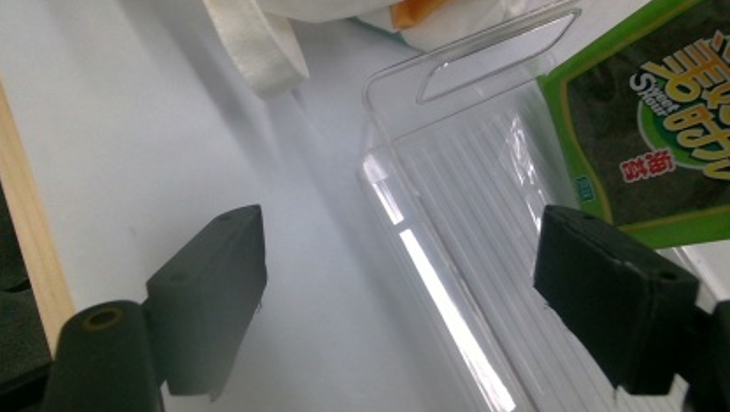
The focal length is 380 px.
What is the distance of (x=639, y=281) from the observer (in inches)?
2.61

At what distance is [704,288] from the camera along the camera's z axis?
21.0 cm

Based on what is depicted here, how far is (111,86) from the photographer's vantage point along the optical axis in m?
0.22

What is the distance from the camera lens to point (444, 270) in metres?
0.20

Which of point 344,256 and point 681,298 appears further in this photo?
point 344,256

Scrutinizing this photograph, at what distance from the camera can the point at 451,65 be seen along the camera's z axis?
0.772ft

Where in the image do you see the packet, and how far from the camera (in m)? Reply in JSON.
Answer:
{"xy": [664, 127], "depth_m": 0.164}

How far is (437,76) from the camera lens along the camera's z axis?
0.23 m

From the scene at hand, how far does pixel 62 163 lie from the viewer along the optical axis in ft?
0.67

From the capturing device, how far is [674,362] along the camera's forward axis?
6.7 centimetres

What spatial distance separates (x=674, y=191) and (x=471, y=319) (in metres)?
0.11

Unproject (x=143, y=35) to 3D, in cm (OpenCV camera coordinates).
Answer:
(-13.4, -10.3, 22.8)

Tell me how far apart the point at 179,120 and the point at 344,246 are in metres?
0.12

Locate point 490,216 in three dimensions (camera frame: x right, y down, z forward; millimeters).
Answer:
(70, 6, 211)

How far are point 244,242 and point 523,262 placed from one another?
16.7 centimetres

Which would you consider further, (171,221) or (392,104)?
(392,104)

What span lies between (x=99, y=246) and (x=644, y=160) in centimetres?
26.7

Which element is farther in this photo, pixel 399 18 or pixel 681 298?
pixel 399 18
